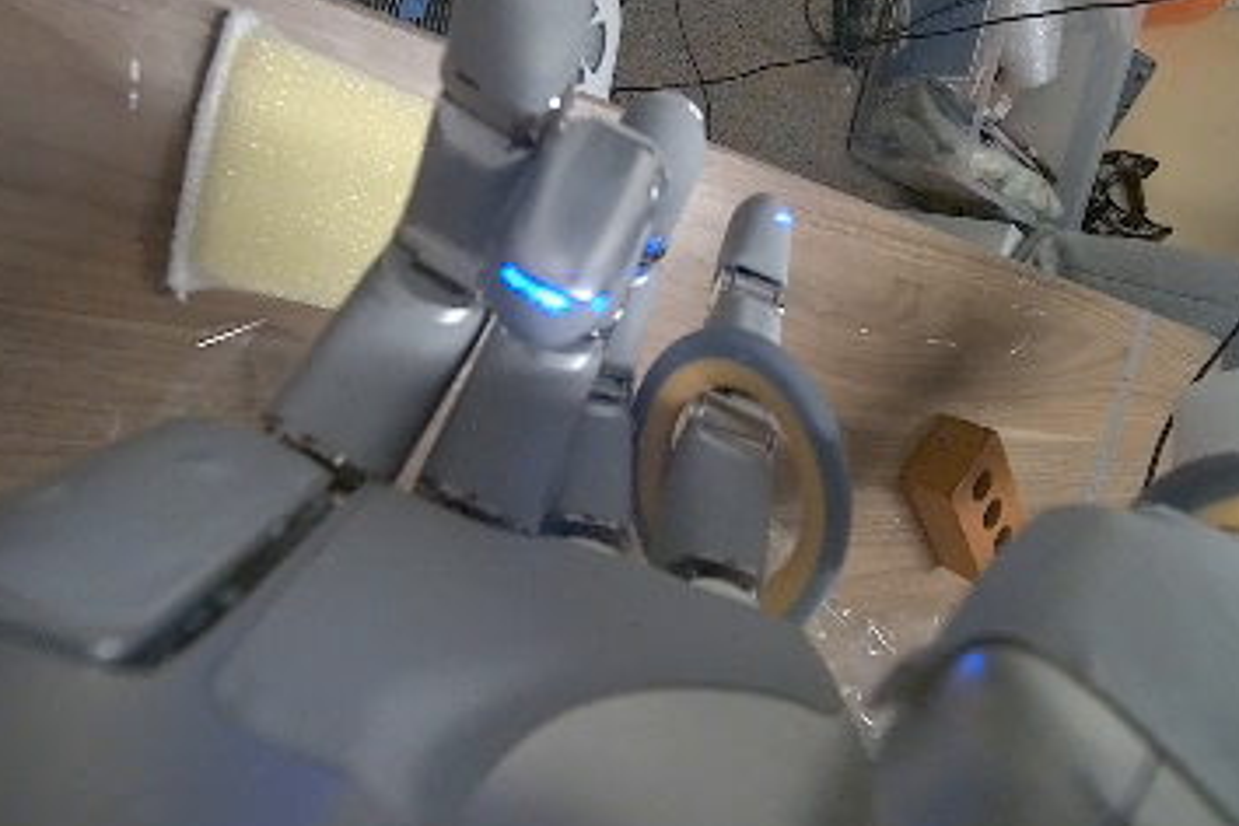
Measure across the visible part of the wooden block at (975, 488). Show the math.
Physical size: about 6.3 cm
Edges: (919, 514), (1009, 474)
Apparent size = sqrt((1009 - 919)^2 + (514 - 474)^2) = 98 px
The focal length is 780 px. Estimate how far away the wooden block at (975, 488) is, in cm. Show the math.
Distance = focal length * physical size / apparent size = 780 * 6.3 / 98 = 50.1 cm
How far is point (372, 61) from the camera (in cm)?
26.4
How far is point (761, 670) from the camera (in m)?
0.07
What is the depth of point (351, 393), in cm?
8.6
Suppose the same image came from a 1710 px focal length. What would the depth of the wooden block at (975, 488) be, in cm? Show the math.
Distance = focal length * physical size / apparent size = 1710 * 6.3 / 98 = 109.9 cm
